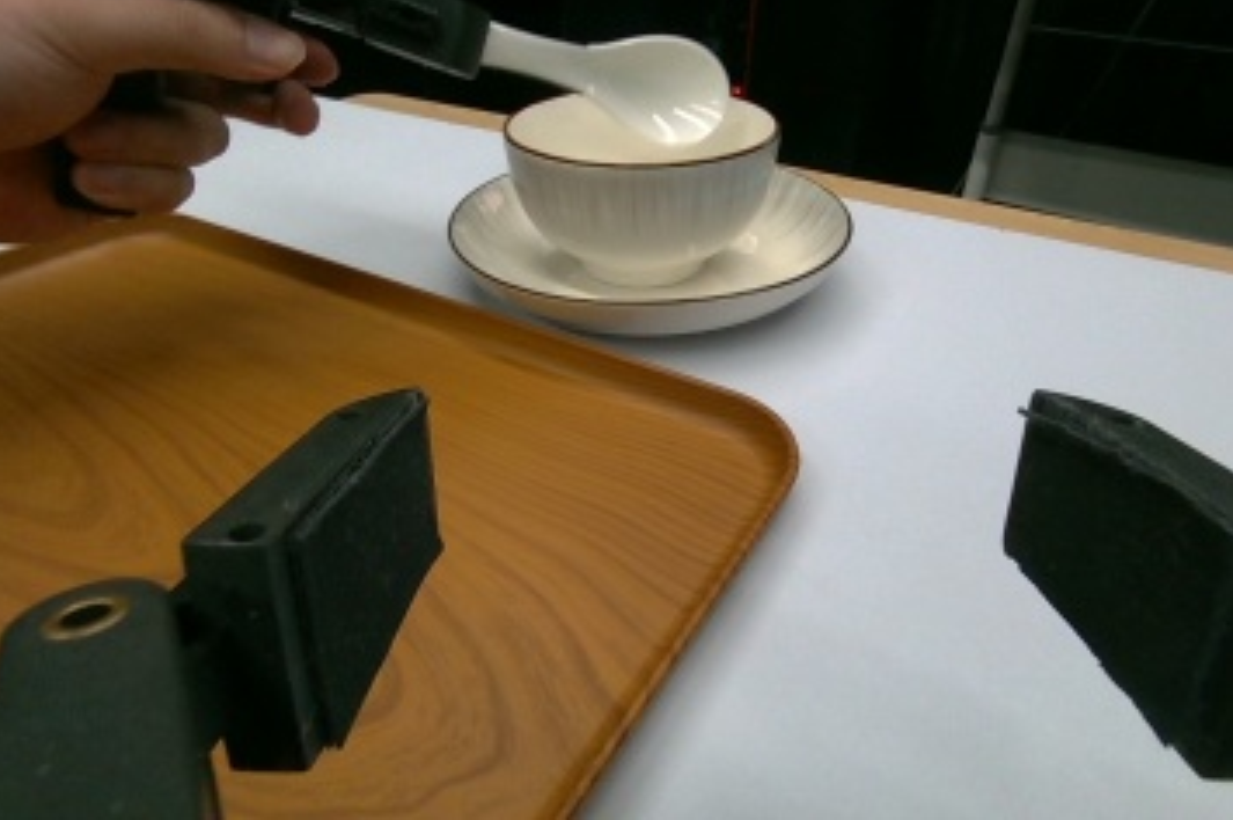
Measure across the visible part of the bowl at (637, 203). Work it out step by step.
Physical size ≈ 10.0 cm
Edge pixels: (516, 187), (766, 197)
Size in pixels = √((766 - 516)² + (197 - 187)²) = 250 px
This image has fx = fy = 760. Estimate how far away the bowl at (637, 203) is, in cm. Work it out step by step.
Depth = focal length × physical size / size in pixels = 760 × 10.0 / 250 = 30.4 cm
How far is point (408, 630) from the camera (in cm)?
19.6
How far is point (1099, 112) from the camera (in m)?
0.987
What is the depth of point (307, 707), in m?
0.069
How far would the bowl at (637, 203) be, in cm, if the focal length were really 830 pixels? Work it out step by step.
Depth = focal length × physical size / size in pixels = 830 × 10.0 / 250 = 33.2 cm
